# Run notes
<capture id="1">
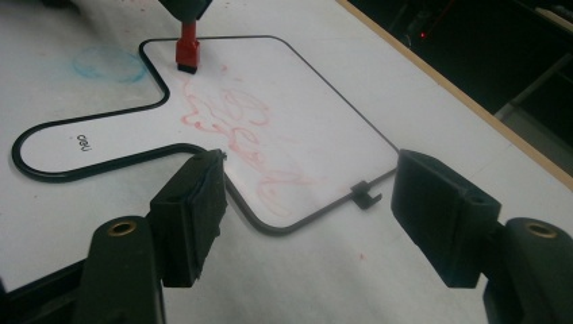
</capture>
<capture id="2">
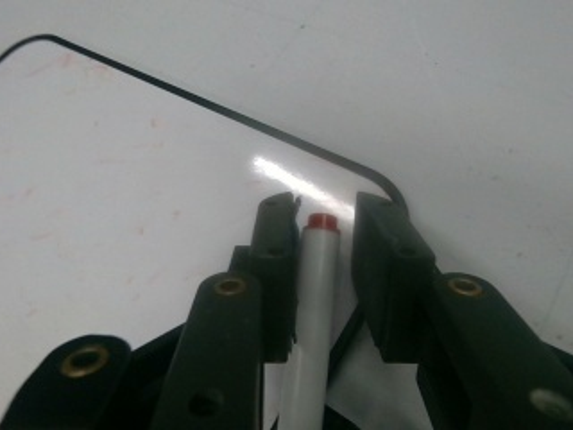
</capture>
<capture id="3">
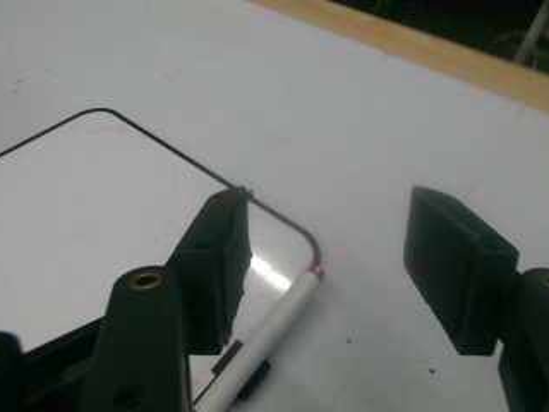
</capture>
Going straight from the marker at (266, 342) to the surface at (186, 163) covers 125 mm.
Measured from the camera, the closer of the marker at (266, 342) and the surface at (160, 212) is the marker at (266, 342).
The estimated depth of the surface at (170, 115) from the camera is 274 mm.
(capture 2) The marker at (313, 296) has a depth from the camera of 89 mm.
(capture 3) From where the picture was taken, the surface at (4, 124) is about 269 mm away.
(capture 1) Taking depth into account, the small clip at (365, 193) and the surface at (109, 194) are 162 mm apart.
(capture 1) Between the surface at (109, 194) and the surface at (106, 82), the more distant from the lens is the surface at (106, 82).
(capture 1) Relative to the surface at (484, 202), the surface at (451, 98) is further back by 329 mm.
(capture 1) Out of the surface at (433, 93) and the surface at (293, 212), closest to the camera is the surface at (293, 212).
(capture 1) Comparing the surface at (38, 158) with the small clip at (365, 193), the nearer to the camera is the surface at (38, 158).
